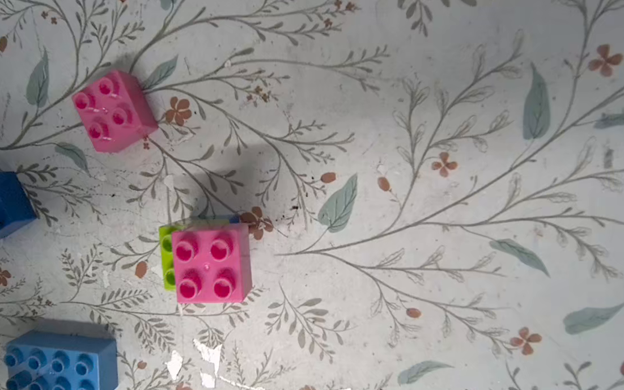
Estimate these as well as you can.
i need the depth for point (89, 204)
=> 24 centimetres.
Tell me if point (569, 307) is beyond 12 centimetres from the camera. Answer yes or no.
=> Yes.
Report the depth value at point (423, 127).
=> 21 centimetres.
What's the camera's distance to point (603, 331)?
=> 21 centimetres.
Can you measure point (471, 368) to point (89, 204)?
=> 25 centimetres.
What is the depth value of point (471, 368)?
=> 22 centimetres.
